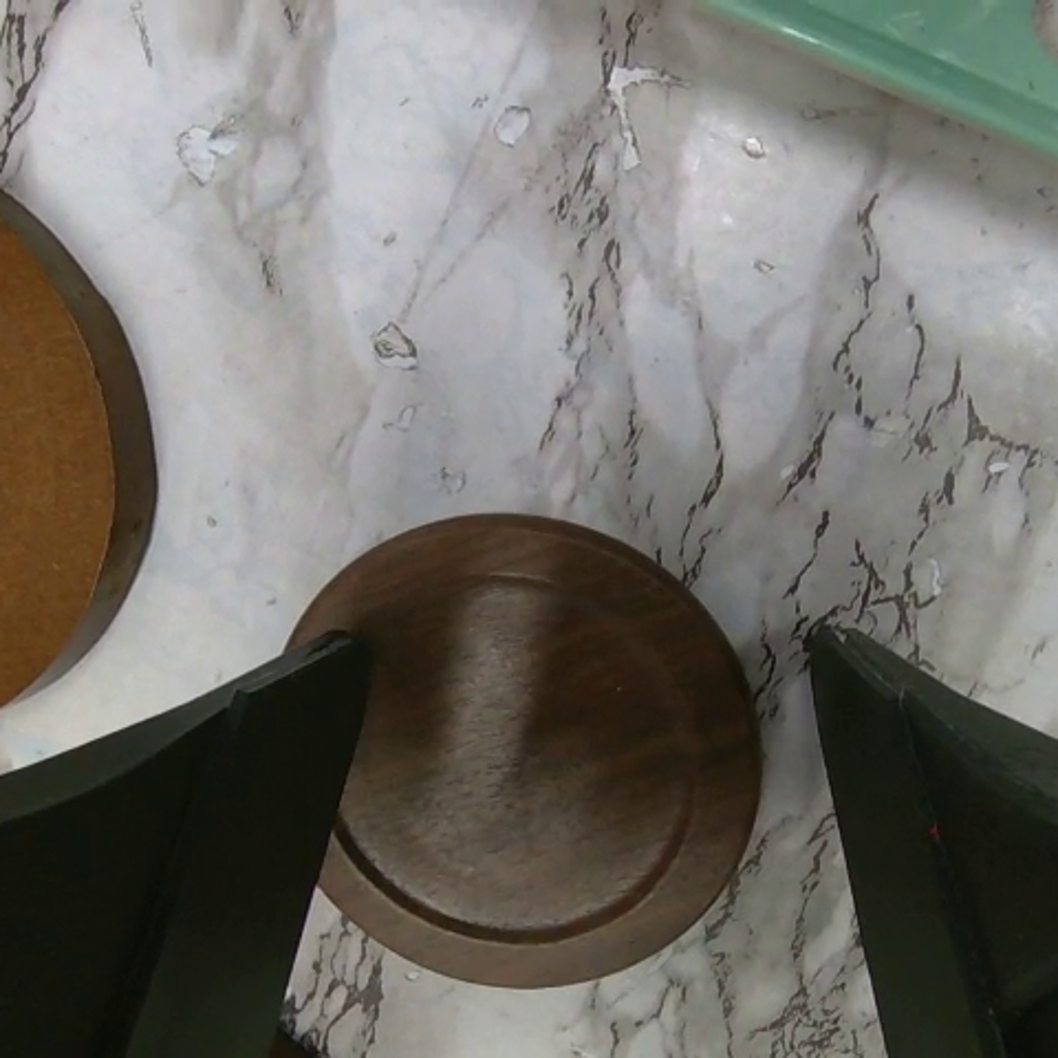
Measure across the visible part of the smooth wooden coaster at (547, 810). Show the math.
True span ≈ 8.8 cm
Opposite edges: (506, 517), (560, 984)
Apparent span = √((560 - 506)² + (984 - 517)²) = 470 px
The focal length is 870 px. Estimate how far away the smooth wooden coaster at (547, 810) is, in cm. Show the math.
Depth = focal length · true span / apparent span = 870 · 8.8 / 470 = 16.3 cm
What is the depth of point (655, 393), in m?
0.147
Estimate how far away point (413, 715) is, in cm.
15.4
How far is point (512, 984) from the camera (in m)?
0.161
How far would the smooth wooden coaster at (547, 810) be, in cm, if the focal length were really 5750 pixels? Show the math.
Depth = focal length · true span / apparent span = 5750 · 8.8 / 470 = 107.7 cm
